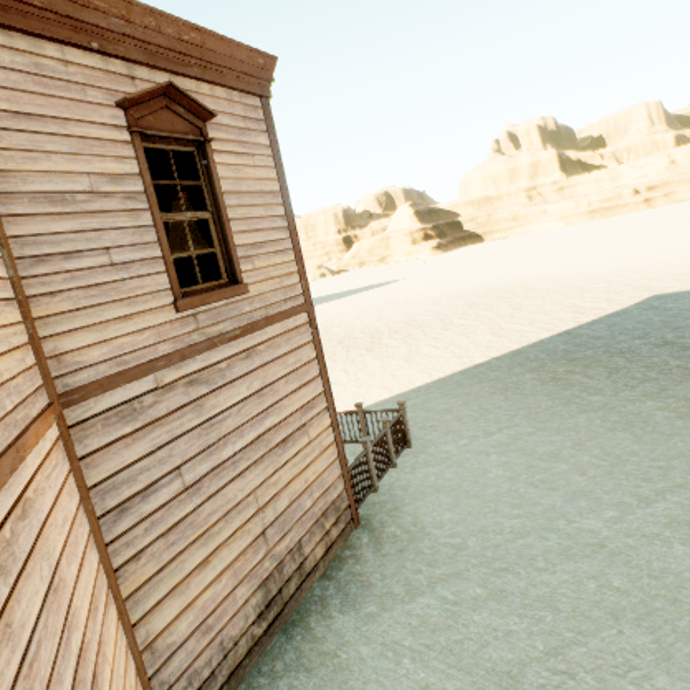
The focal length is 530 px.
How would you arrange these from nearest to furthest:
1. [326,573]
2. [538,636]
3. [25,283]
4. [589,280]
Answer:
[25,283], [538,636], [326,573], [589,280]

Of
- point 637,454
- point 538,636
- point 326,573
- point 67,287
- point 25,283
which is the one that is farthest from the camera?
point 637,454

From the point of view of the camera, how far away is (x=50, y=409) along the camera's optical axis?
147 inches

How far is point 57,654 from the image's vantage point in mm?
2659

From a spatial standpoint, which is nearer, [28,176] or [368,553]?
[28,176]

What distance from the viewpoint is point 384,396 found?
50.9 feet

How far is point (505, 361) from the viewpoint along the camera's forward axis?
1666 cm

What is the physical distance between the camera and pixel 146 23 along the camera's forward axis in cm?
527

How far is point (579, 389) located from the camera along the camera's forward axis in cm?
1292

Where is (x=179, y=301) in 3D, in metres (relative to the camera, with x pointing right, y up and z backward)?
(-1.73, 0.44, -5.39)

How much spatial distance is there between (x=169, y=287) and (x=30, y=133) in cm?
180

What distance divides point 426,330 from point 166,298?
20087mm

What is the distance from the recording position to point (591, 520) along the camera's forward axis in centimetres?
760

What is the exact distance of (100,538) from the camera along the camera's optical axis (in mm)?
4164

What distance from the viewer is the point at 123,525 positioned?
14.8 feet

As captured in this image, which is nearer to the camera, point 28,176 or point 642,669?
point 28,176

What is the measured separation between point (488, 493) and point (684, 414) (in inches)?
176

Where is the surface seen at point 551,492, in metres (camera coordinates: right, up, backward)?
(3.21, -2.33, -8.54)

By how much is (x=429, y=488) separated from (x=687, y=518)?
12.1ft

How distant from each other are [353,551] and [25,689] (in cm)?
606

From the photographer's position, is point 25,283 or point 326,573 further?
point 326,573

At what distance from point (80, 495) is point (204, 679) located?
2.58 meters

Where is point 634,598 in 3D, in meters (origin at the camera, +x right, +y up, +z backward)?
(3.15, -2.79, -6.01)
